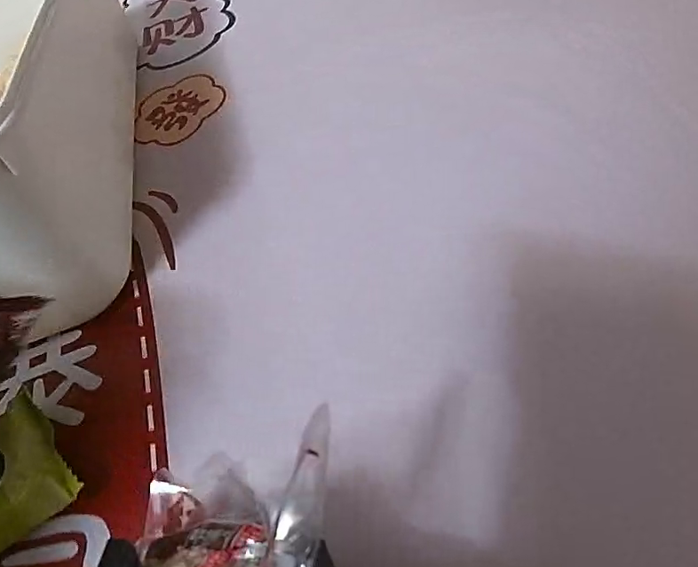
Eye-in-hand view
Range to the spot at column 470, row 51 (m)? Digits only.
Answer:
0.232
Range to the spot at column 608, row 77 (m)? Digits only.
Answer:
0.211
Range to the spot at column 90, row 219 (m)? Digits only.
Answer:
0.154
